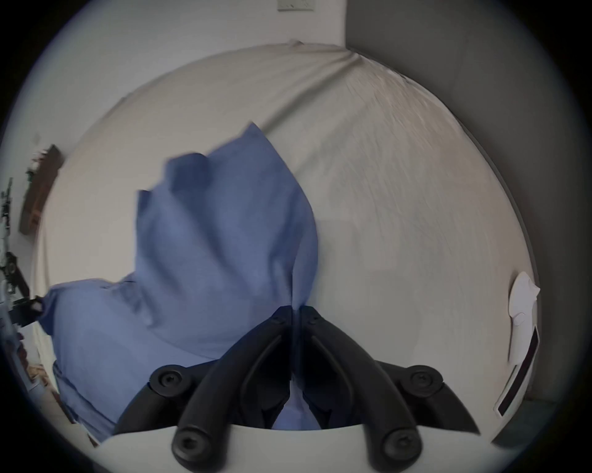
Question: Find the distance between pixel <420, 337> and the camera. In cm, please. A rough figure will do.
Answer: 10

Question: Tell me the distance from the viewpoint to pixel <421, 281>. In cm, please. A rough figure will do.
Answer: 11

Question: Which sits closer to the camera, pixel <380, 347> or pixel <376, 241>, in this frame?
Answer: pixel <380, 347>

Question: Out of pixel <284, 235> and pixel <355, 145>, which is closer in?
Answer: pixel <284, 235>

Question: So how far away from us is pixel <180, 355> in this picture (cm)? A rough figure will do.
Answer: 11

